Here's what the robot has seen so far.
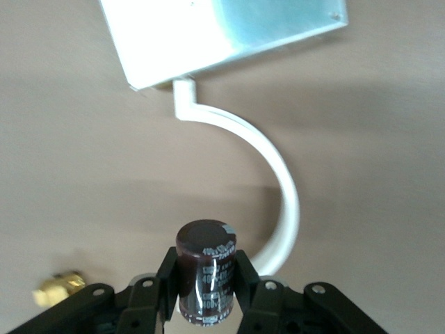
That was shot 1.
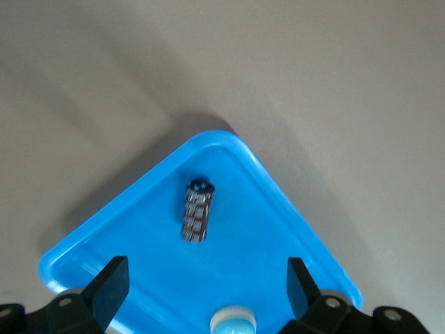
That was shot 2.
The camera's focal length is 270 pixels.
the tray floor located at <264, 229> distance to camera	32.0cm.
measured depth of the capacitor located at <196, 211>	26.8cm.
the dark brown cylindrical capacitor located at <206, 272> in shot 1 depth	12.4cm.
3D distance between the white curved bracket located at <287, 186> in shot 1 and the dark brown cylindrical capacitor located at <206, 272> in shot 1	9.3cm.
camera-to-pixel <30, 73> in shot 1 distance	20.6cm.
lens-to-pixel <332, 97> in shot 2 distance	26.3cm.
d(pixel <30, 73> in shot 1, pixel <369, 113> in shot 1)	25.7cm.
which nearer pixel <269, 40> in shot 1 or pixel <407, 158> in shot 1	Pixel <269, 40> in shot 1.
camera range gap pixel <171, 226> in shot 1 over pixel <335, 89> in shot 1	4.7cm.
